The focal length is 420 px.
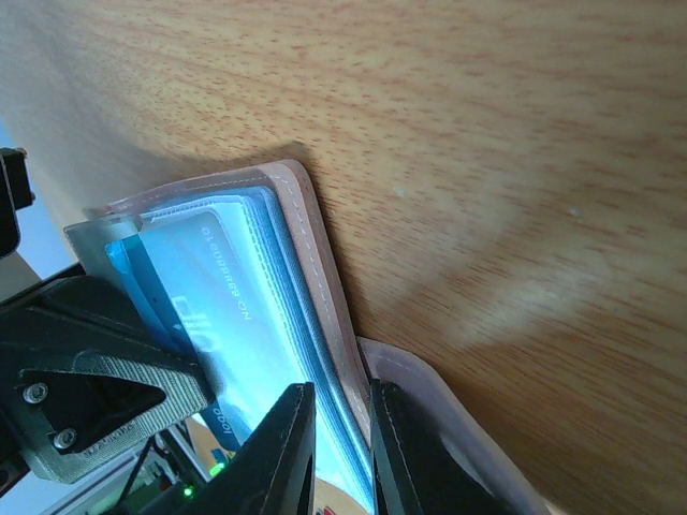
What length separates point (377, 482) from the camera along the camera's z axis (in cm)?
8.7

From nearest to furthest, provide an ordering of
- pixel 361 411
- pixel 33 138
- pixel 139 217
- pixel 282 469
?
pixel 282 469
pixel 361 411
pixel 139 217
pixel 33 138

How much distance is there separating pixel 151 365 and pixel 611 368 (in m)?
0.125

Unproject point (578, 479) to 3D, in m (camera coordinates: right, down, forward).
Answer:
(0.037, 0.035, 0.066)

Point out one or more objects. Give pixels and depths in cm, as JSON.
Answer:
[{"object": "card", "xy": [200, 283], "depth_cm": 11.8}]

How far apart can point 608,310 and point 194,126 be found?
100 millimetres

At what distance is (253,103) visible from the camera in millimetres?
86

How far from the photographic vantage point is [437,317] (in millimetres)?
74

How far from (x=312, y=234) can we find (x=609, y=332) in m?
0.052

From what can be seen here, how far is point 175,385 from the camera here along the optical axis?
13.5cm

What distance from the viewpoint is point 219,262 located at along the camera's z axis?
0.347 feet

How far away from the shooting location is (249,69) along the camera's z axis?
3.21 inches

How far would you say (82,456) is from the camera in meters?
0.149

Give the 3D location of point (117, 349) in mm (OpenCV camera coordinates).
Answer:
(-72, 31, 135)

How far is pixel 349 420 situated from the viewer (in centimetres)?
10.1

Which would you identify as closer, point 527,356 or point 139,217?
point 527,356

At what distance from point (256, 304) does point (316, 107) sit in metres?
0.050

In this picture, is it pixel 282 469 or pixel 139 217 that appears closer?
pixel 282 469
